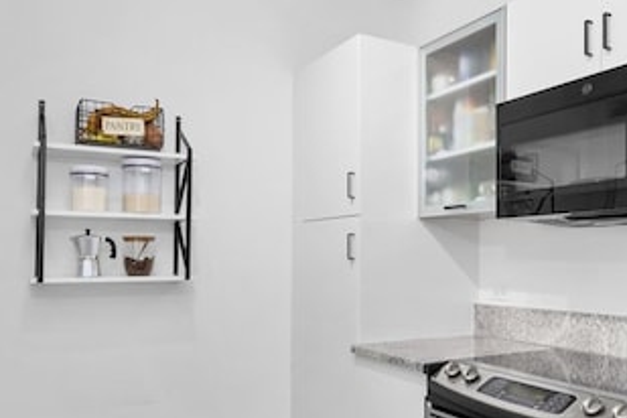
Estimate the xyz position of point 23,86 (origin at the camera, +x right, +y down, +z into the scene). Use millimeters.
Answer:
(-1089, -454, 2628)

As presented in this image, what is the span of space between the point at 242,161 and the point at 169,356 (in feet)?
2.99

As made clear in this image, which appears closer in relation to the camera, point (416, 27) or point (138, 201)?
point (138, 201)

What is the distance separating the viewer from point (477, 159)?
8.29 feet

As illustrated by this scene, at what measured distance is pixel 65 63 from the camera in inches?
107

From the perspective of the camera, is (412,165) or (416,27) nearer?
(412,165)

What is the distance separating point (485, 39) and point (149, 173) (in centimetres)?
140

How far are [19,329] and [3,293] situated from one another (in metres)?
0.15

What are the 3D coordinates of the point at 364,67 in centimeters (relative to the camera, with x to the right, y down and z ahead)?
(21, -55, 266)

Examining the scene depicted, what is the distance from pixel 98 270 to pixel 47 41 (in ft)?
2.97

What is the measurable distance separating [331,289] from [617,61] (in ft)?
4.57

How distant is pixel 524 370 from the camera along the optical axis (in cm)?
194

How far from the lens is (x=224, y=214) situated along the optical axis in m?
2.96

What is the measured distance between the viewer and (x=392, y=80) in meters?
2.72

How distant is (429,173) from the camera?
2.71 m

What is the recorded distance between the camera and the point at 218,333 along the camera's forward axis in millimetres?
2904

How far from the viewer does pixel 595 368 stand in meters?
1.96

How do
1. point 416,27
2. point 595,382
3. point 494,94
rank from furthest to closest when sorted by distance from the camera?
point 416,27 > point 494,94 > point 595,382

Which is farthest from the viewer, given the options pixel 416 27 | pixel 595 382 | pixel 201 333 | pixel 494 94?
pixel 416 27

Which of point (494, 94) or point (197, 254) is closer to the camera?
point (494, 94)

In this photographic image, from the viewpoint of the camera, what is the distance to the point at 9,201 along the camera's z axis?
2.57 meters

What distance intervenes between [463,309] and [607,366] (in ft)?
2.74

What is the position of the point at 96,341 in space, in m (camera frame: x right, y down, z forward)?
(-0.86, 0.54, 2.67)
